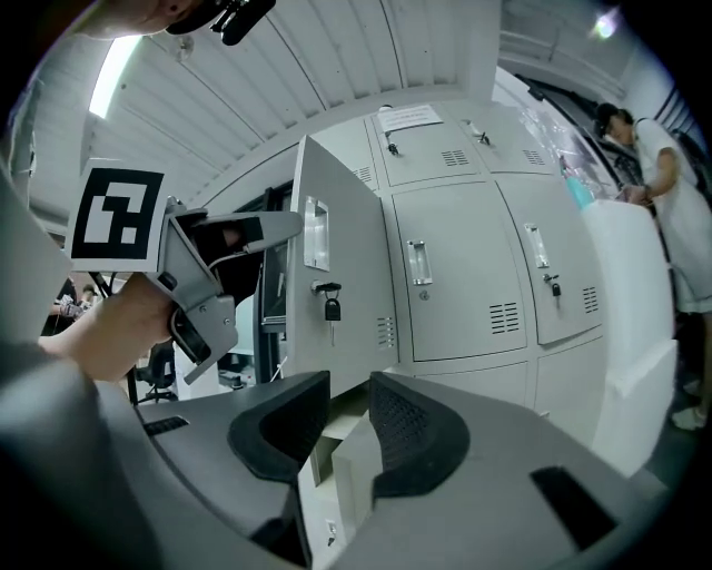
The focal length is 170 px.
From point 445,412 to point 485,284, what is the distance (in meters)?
0.366

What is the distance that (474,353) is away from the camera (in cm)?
29.6

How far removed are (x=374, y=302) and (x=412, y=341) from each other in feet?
0.459

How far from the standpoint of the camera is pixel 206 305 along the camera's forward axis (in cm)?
10.9

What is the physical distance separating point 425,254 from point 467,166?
1.004ft

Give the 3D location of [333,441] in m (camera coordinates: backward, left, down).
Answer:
(-0.358, 0.052, 0.408)

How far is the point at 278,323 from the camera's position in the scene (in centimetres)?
133.5

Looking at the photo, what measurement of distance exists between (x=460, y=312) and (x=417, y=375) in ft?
0.537

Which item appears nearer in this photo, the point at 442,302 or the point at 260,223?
the point at 260,223

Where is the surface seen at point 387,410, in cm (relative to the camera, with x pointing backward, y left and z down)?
(-7.9, -1.9, 6.6)

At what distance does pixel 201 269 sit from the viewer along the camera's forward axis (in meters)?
0.091

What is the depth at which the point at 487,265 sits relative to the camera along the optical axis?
31.2 cm

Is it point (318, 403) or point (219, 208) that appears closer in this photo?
point (318, 403)

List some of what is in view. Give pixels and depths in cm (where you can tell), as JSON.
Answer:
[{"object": "key", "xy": [329, 303]}, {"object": "locker bank", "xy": [467, 266], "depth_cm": 32.8}, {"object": "person", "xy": [656, 167]}]

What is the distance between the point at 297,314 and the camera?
0.143 meters

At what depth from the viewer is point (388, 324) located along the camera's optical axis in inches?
12.97

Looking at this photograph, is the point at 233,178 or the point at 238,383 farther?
the point at 233,178

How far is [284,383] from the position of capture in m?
0.079
